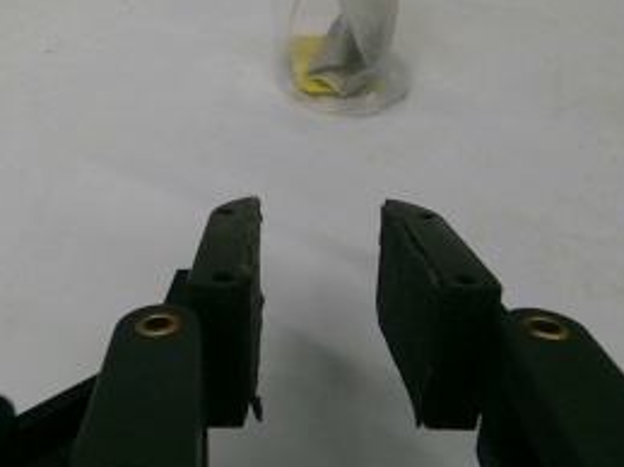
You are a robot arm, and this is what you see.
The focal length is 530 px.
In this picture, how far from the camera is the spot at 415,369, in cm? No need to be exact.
8 centimetres
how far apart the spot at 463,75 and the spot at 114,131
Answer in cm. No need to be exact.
12 centimetres
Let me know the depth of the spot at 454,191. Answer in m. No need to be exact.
0.16 metres
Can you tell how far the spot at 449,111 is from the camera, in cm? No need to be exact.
18 centimetres
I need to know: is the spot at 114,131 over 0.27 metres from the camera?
no
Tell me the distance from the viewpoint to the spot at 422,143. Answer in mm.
168 millimetres
